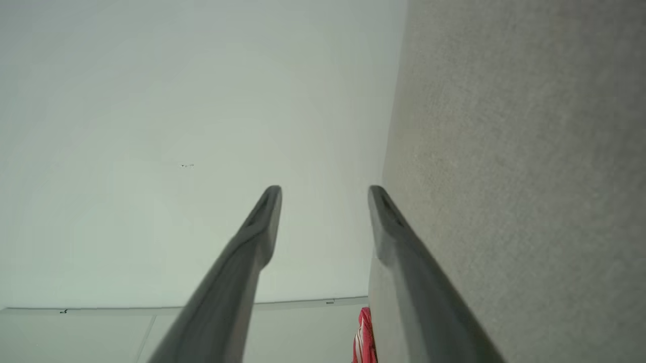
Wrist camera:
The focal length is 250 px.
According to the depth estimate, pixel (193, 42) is 51.7 cm from the camera.
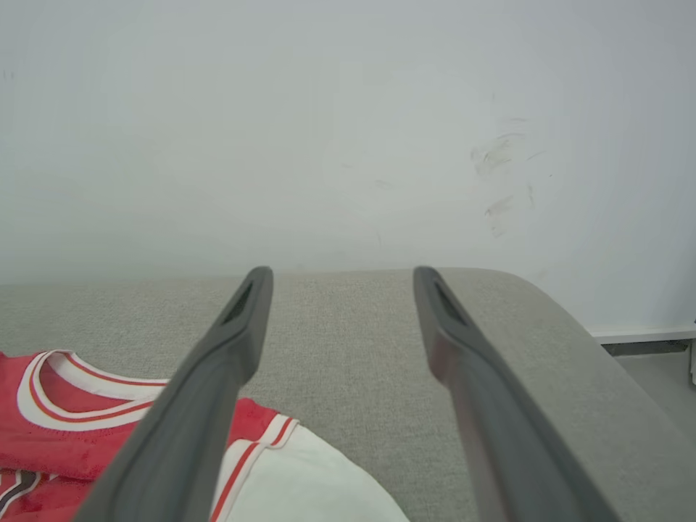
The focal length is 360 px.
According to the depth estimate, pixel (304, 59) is 49.4 cm from the camera.
